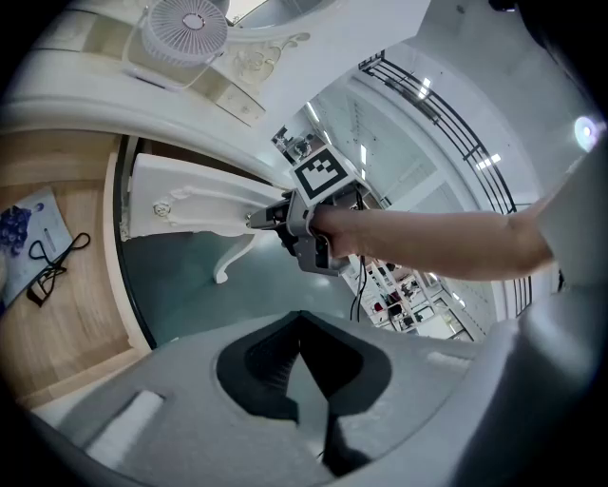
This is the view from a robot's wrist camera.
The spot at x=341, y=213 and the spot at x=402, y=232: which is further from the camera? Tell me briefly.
The spot at x=341, y=213 is more distant.
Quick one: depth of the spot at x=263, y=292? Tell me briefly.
It's about 104.1cm away.
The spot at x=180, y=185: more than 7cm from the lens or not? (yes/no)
yes
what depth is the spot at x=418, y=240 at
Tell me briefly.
Close to 12.7cm.
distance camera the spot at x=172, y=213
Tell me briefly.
I'd say 15.5cm.
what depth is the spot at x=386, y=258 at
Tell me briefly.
It's 15.7cm away.
